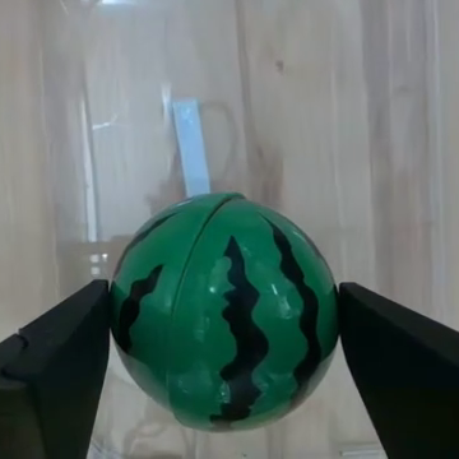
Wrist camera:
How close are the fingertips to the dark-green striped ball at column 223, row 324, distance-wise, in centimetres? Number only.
2.4
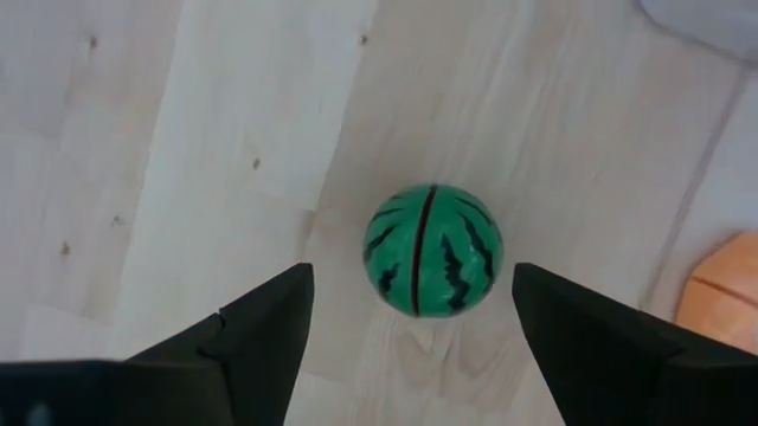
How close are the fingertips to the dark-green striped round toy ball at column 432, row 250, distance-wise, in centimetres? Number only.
4.8
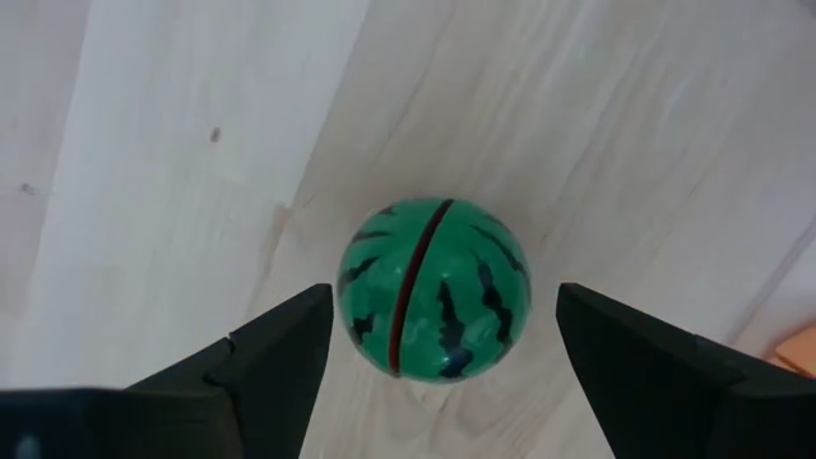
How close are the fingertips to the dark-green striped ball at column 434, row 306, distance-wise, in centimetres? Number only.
0.5
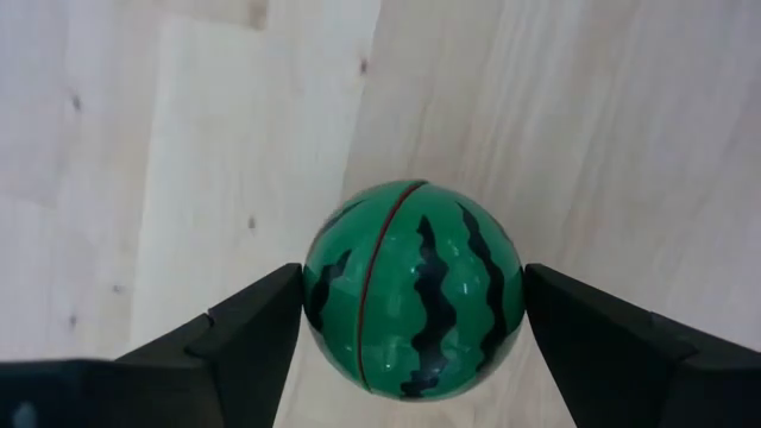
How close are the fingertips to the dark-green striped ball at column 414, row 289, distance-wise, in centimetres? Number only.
2.2
